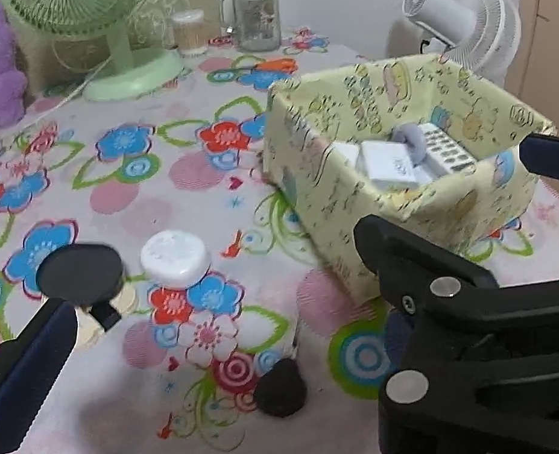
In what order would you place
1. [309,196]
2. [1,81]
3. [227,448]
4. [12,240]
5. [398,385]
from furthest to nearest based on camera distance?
[1,81] → [12,240] → [309,196] → [227,448] → [398,385]

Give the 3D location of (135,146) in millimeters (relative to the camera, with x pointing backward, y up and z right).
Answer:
(-394, 91, -163)

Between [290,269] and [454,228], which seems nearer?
[454,228]

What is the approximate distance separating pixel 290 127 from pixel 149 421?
213 millimetres

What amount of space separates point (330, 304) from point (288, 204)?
0.105 meters

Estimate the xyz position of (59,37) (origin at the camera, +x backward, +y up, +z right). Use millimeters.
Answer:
(-376, 247, -283)

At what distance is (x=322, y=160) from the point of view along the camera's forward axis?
0.709ft

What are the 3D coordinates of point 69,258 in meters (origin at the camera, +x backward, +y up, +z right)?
(-0.250, -0.027, -0.158)

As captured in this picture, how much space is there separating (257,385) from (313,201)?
126mm

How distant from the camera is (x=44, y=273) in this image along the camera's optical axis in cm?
24.0

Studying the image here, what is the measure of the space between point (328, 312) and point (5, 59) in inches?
22.87

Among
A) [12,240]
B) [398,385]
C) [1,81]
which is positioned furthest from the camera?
[1,81]

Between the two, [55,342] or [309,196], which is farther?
[309,196]

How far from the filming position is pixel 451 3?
0.630 m

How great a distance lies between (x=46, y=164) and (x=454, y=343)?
458 millimetres

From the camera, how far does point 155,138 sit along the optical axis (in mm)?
402

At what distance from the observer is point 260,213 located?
0.315 metres

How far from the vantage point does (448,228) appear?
0.215 m

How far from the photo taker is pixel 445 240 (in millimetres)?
229

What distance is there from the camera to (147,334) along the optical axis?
238mm

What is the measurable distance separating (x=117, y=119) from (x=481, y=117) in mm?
429

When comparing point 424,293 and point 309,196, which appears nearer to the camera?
point 424,293

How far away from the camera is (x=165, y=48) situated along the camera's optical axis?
61.1 cm
